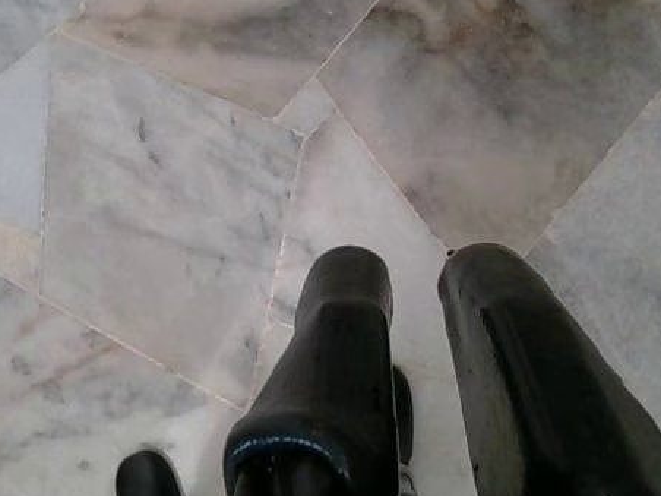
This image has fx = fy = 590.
Is the spot at column 633, row 294 less than 140 centimeters away from where the picture was taken?
=> Yes
Tell me how far into the scene the spot at column 635, row 338 sits, measured from the camera. Roughly is fine.
=> 62 centimeters
What depth does the camera see the spot at column 38, row 265 at? Roughly is fine.
=> 71 centimeters
How far from the camera would you say the spot at column 456, row 84 is? Roughly is fine.
=> 65 centimeters
What's the camera's distance to the spot at column 243, row 176? Roughly is fine.
=> 68 centimeters
From the camera, how far is the spot at column 470, row 35? Roughly is fine.
=> 66 centimeters
